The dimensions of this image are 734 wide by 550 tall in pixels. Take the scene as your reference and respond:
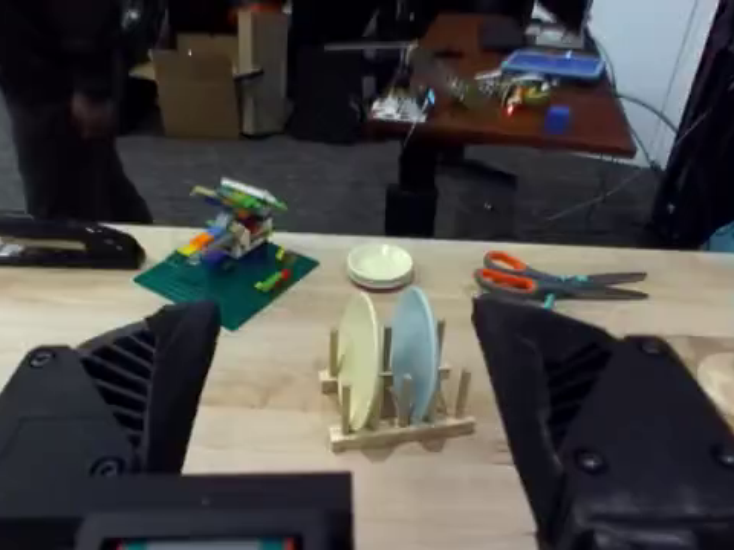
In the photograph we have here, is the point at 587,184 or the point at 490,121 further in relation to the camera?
the point at 587,184

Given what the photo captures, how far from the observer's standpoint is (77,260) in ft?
2.207

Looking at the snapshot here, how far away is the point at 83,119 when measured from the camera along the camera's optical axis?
129.3 centimetres

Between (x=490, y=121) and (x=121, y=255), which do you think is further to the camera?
(x=490, y=121)

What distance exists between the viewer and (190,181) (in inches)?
113.23

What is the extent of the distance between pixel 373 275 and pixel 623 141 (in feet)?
3.298

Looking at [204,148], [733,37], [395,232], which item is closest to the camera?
[395,232]

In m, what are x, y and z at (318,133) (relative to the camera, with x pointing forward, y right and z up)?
(3.343, -0.292, 0.852)

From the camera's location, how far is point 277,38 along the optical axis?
10.452ft

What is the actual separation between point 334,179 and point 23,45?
1859 millimetres

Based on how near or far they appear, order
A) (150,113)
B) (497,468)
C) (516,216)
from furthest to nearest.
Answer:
(150,113), (516,216), (497,468)

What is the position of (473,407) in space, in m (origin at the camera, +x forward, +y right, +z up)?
(0.525, 0.098, -0.123)

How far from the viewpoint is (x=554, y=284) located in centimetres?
65.5

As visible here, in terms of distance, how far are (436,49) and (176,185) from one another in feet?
4.975

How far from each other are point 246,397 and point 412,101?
3.794 ft

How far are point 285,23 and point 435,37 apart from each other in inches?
53.01

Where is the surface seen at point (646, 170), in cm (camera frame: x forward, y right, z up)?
(315.4, 153.9, 58.1)

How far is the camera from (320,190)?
112.37 inches

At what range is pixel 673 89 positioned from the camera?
115.09 inches

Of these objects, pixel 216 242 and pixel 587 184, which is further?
pixel 587 184

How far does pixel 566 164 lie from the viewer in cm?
320.2

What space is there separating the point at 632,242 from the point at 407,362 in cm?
234.4

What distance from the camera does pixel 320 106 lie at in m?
3.266
